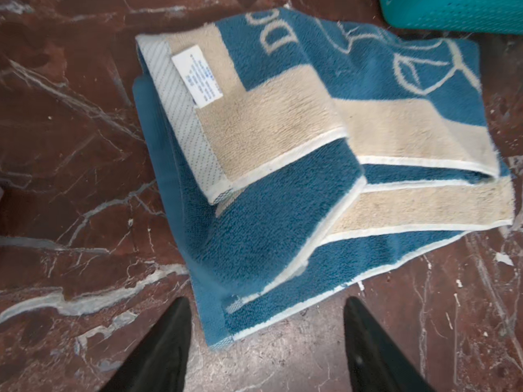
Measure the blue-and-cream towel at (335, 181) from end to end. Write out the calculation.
Real size ≈ 21.8 cm
Endpoints: (287, 9), (363, 279)
Size in pixels = √((363 - 287)² + (279 - 9)²) = 280 px
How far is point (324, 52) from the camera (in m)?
0.218
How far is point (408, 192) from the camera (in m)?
0.260
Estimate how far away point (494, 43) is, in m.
0.356
